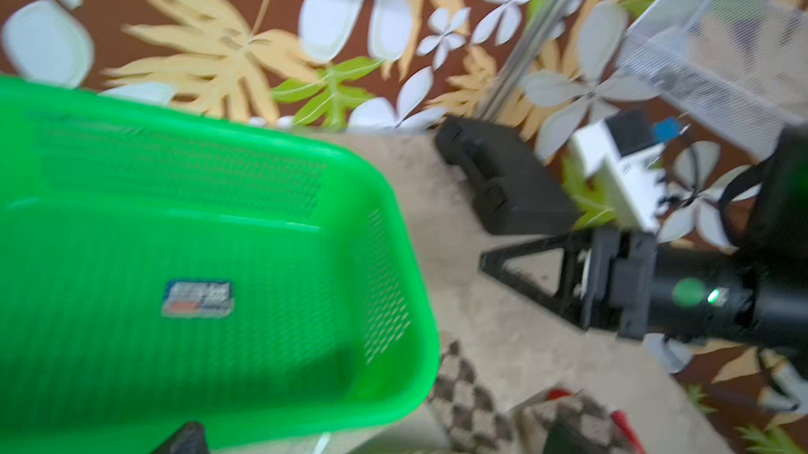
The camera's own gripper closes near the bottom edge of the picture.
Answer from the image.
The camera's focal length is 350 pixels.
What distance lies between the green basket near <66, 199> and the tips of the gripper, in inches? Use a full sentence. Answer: From the end effector fingertips to the green basket near <66, 199> it is 14.8 inches.
